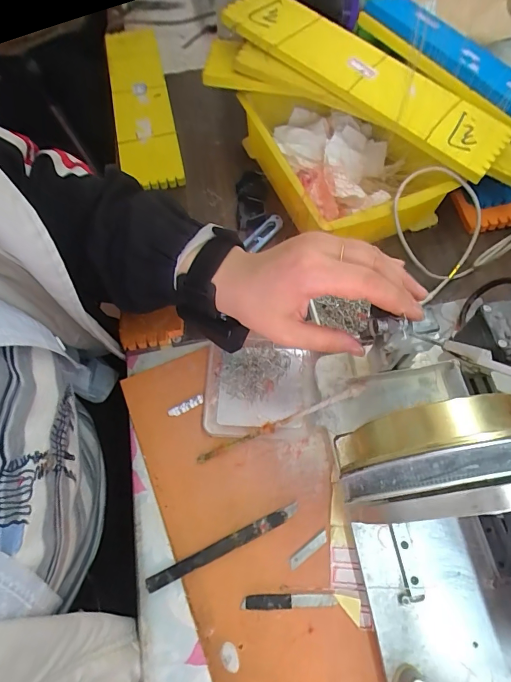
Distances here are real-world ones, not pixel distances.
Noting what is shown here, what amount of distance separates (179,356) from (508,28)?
0.63 metres

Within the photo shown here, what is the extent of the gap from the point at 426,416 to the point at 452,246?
0.36 metres

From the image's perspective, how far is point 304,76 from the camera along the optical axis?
0.45 meters

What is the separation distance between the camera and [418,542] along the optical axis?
32.2 cm

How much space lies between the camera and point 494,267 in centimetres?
44.6

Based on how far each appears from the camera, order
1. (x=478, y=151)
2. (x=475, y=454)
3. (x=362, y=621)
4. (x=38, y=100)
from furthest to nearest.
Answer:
(x=38, y=100)
(x=478, y=151)
(x=362, y=621)
(x=475, y=454)

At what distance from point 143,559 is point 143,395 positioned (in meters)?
0.15

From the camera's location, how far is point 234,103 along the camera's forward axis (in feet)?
1.64

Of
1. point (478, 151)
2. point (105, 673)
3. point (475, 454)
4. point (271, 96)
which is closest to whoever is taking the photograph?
point (475, 454)

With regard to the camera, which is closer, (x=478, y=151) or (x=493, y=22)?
(x=478, y=151)

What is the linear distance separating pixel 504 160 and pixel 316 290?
319 millimetres

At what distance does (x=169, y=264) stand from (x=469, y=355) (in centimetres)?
22.3

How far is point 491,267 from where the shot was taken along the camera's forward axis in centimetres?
44.8

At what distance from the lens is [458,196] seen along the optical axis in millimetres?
468

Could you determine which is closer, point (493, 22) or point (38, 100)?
point (493, 22)

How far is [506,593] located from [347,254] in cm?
29.2

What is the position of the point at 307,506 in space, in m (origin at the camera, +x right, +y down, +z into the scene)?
(0.047, 0.148, 0.353)

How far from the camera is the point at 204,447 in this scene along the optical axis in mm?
373

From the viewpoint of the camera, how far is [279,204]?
1.670 ft

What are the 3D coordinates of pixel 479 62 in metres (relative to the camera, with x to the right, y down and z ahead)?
(0.260, -0.323, 0.456)

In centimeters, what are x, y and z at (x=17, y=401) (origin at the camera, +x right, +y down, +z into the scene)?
(-15.5, 4.0, 25.7)

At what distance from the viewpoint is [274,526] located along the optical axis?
345 millimetres

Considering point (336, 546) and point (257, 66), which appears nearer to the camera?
point (336, 546)
